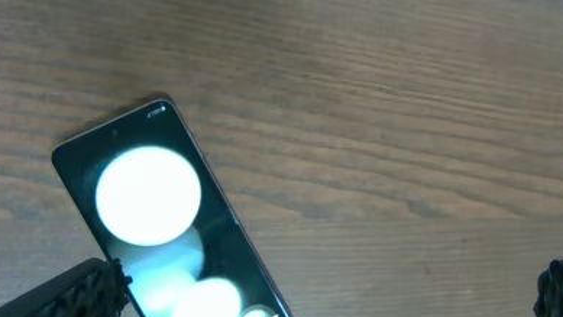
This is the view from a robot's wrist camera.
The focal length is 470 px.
Q: What is the distance between the surface at (168, 277) and the phone at (178, 239), measured point to point?
1. 2.1 cm
2. 15.4 cm
3. 7.9 cm
4. 4.1 cm
A: 1. 2.1 cm
Q: How far apart are the surface at (339, 301) and the surface at (433, 117) in real space, point to point?
1. 3.7 cm
2. 5.9 cm
3. 9.4 cm
4. 15.0 cm
A: 4. 15.0 cm
Q: 20 cm: is the phone at (178, 239) farther than that from the camera?
1. Yes
2. No
A: 1. Yes
Q: If I'm looking through this camera, how far away is the surface at (339, 301)?
1. 15.1 cm
2. 44.2 cm
3. 21.6 cm
4. 30.9 cm
A: 4. 30.9 cm
Q: Guess how far the surface at (433, 117) is from the lens.
1. 67.0 cm
2. 34.7 cm
A: 2. 34.7 cm
Q: Does the camera see the surface at (410, 93) at a greater distance than the surface at (130, 304)?
1. Yes
2. No
A: 1. Yes
